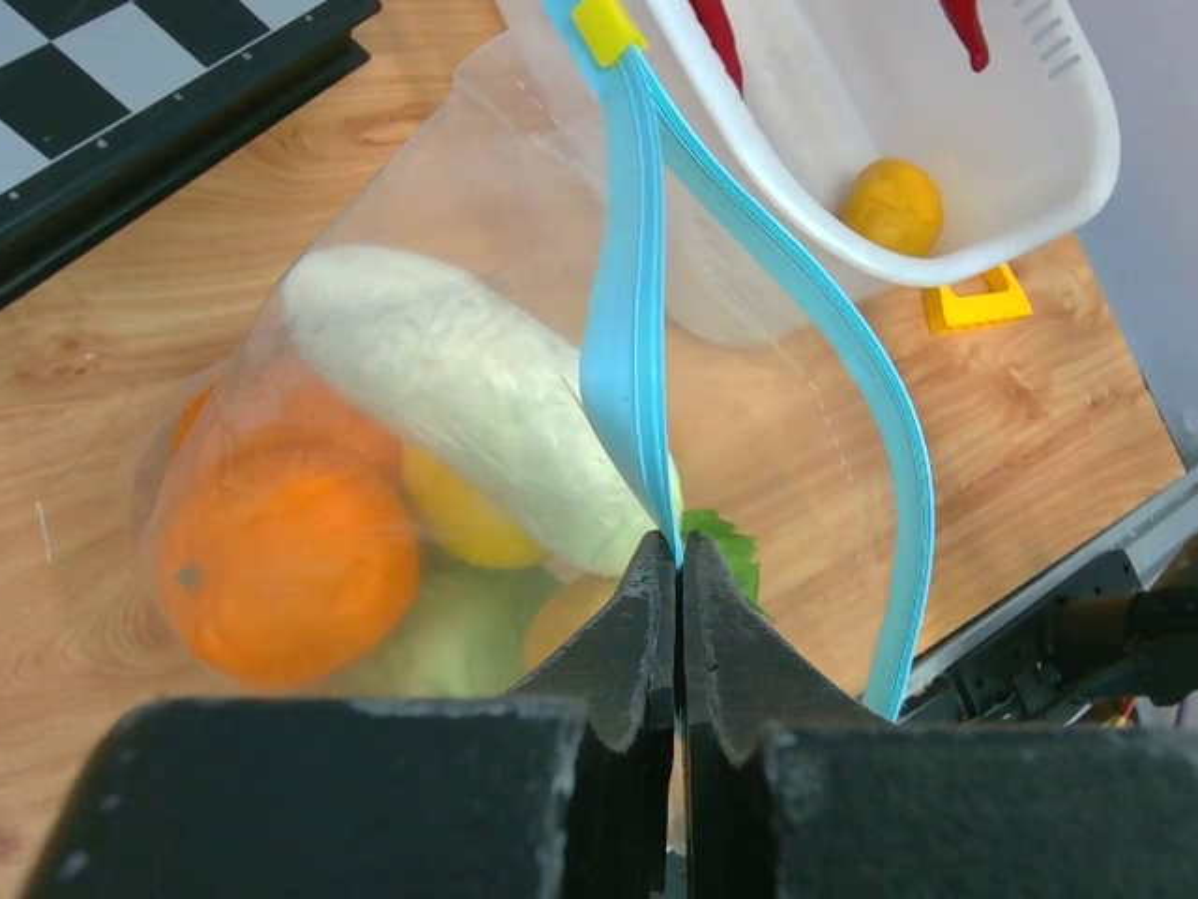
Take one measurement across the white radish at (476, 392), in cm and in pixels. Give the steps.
Actual size ≈ 4.4 cm
Edge pixels: (432, 452), (532, 319)
Apparent size = √((532 - 432)² + (452 - 319)²) = 166 px
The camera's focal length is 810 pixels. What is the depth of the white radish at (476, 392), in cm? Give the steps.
Distance from the camera = focal length × actual size / apparent size = 810 × 4.4 / 166 = 21.5 cm
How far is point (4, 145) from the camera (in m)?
0.283
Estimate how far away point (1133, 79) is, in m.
0.670
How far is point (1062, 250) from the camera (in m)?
0.660
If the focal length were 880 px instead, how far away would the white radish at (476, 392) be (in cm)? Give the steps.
Distance from the camera = focal length × actual size / apparent size = 880 × 4.4 / 166 = 23.3 cm
